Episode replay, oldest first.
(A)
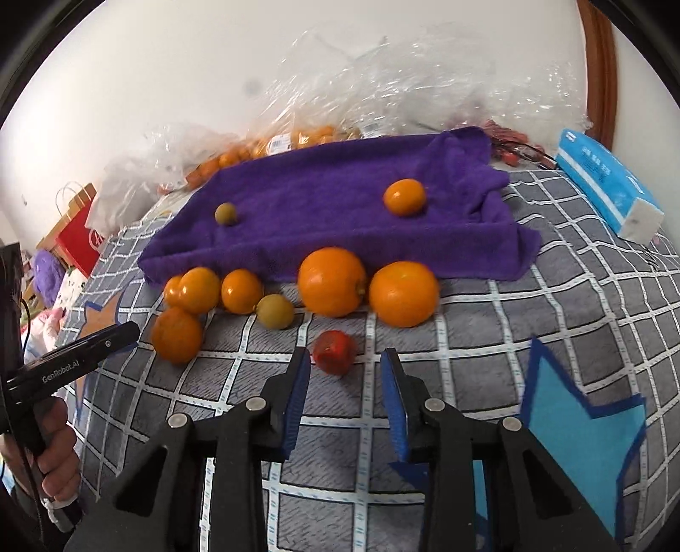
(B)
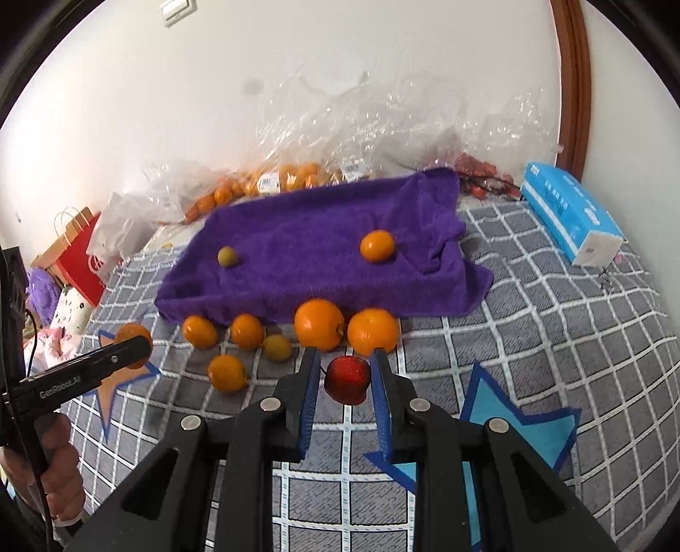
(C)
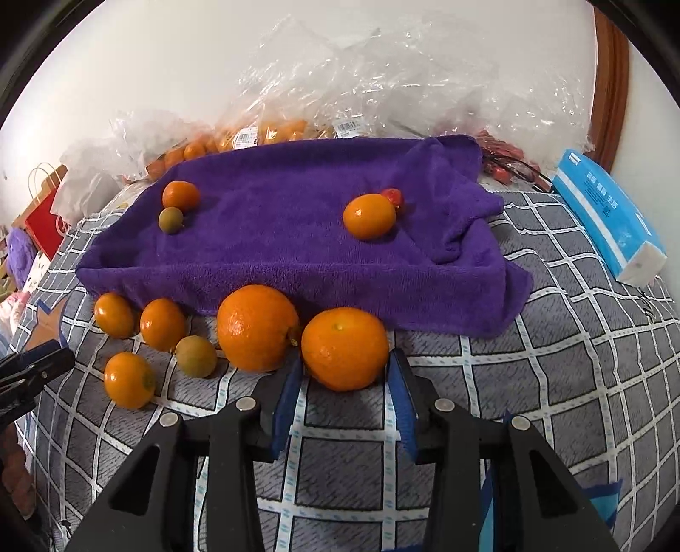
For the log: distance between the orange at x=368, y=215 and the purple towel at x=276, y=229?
Approx. 7.8 cm
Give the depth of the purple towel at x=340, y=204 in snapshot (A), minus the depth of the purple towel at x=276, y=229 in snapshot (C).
5.1 cm
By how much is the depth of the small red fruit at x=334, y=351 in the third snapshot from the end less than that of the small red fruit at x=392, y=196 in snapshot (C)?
5.7 cm
